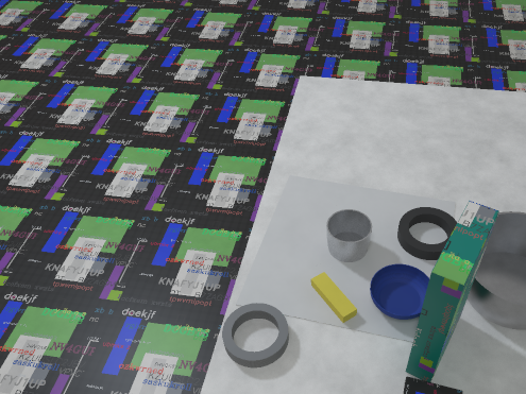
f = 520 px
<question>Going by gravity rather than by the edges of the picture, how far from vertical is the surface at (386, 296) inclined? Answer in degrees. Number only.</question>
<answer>89</answer>
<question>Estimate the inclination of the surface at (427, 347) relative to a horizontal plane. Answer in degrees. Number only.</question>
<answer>90</answer>
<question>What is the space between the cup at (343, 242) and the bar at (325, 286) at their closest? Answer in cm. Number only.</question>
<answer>4.5</answer>
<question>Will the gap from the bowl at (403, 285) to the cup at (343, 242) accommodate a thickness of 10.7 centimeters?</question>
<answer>no</answer>
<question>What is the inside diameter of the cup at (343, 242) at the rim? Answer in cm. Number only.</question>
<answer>7.6</answer>
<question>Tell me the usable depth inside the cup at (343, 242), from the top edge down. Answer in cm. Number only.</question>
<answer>5.5</answer>
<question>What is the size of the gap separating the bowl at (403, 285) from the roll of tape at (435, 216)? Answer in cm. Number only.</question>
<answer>4.7</answer>
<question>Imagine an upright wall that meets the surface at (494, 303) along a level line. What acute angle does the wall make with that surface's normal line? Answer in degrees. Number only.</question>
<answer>87</answer>
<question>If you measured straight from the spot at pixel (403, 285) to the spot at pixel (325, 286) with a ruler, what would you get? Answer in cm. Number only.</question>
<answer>13.7</answer>
